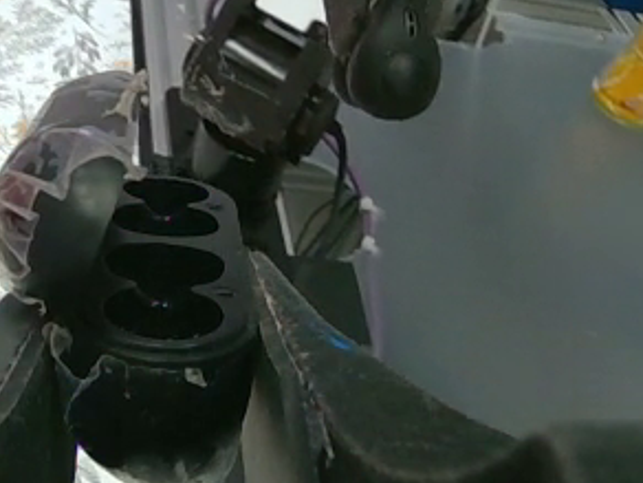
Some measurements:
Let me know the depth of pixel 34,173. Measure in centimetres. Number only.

9.9

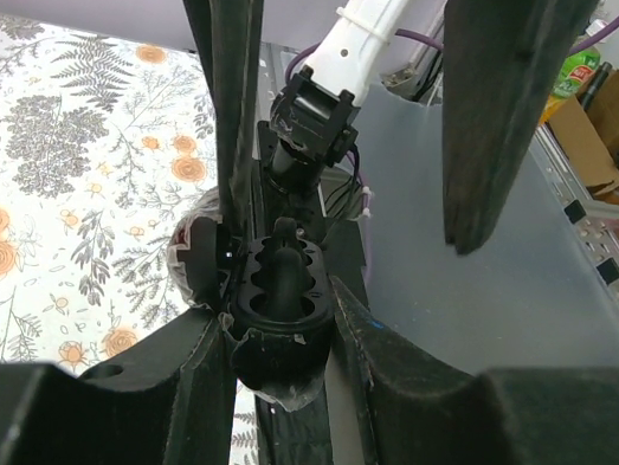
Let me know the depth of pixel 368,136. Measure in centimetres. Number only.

68.5

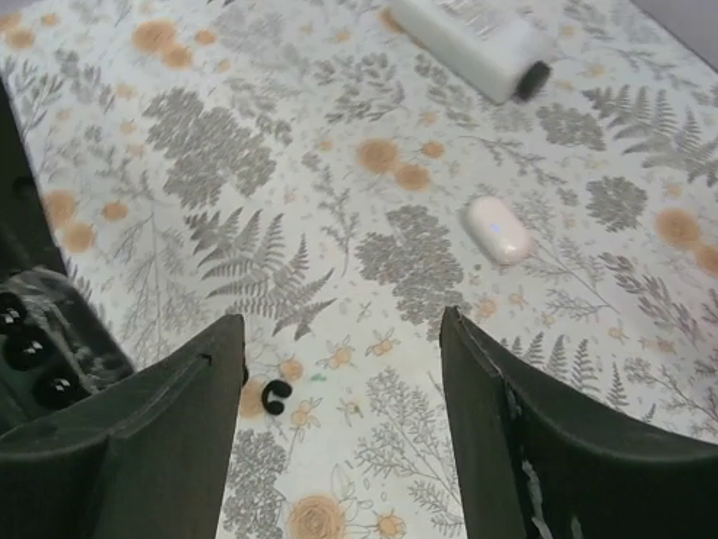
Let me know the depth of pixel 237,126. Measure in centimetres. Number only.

55.9

